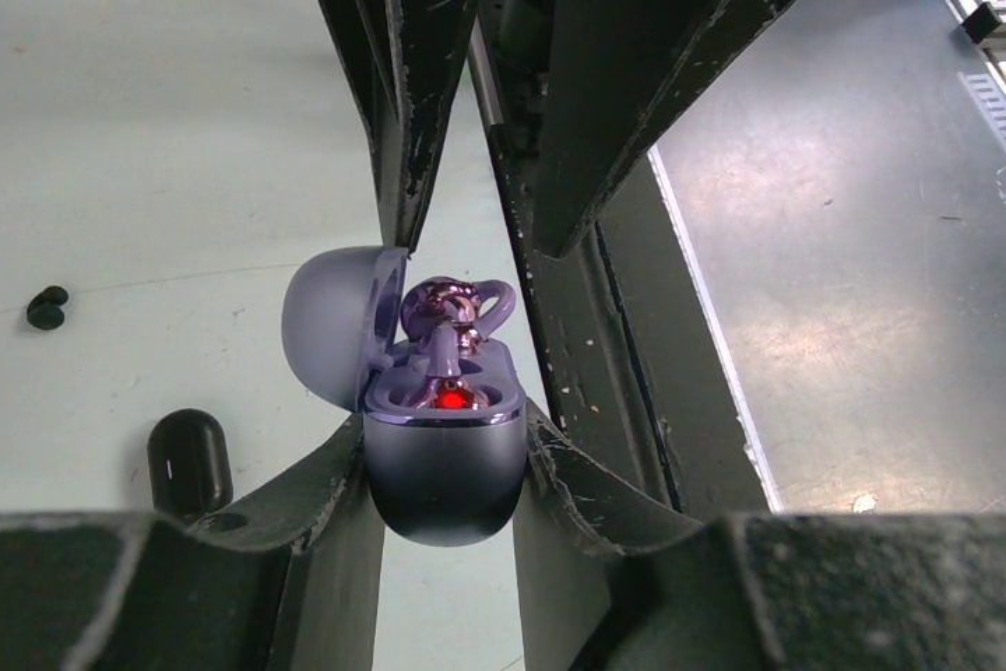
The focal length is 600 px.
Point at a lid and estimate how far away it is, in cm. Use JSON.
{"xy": [336, 327], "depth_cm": 9.4}
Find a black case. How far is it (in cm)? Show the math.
Location: (190, 460)
Edge pixels: (150, 469), (228, 458)
Size in pixels = √((228 - 150)² + (469 - 458)²) = 79 px
True size ≈ 3.9 cm
Depth = focal length · true size / size in pixels = 600 · 3.9 / 79 = 29.6 cm
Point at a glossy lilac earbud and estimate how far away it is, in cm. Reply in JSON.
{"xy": [450, 306], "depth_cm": 11.8}
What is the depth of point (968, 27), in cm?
58.5
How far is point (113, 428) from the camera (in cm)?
33.8
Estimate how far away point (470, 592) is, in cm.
33.1
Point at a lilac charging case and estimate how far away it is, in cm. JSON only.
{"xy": [445, 482], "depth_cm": 9.3}
